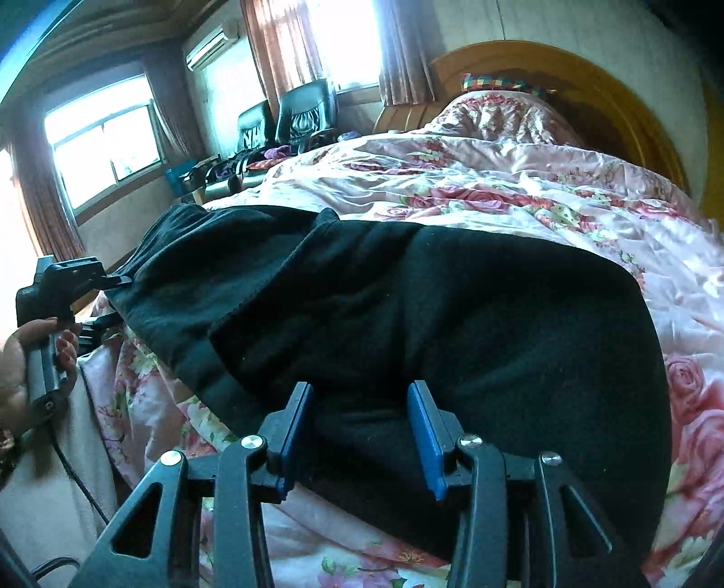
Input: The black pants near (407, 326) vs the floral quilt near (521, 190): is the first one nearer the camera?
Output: yes
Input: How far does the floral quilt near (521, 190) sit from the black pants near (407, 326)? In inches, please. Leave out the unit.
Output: 15.3
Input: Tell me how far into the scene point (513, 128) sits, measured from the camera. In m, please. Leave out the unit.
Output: 0.874
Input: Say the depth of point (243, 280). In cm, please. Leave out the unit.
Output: 24.6
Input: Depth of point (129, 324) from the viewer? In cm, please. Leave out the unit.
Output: 22.4
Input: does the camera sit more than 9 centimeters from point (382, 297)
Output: yes
